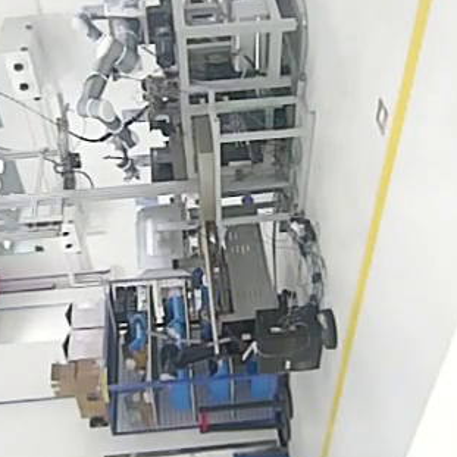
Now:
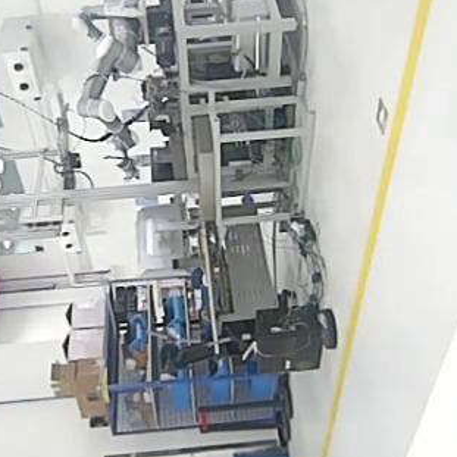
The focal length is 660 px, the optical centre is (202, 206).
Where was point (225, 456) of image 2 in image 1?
[225, 456]
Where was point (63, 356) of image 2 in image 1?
[63, 356]
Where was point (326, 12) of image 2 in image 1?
[327, 12]
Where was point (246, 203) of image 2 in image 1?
[246, 203]
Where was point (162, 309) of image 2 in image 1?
[162, 309]
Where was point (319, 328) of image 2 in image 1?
[319, 328]
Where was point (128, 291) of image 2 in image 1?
[128, 291]
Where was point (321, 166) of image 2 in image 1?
[321, 166]
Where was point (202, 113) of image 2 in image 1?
[202, 114]
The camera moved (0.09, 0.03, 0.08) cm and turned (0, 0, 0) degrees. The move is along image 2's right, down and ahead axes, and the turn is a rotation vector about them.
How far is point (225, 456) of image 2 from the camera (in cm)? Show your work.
In image 1: (225, 456)
Lens distortion: small
Without the rotation = (225, 456) rotated by (0, 0, 0) degrees = (225, 456)
Parallax in x = 225 - 225 = 0 px, too small to triangulate
Depth by eye ≈ 568.3 cm
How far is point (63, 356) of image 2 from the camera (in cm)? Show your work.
In image 1: (63, 356)
Lens distortion: small
Without the rotation = (63, 356) rotated by (0, 0, 0) degrees = (63, 356)
Parallax in x = 63 - 63 = 0 px, too small to triangulate
Depth by eye ≈ 578.0 cm
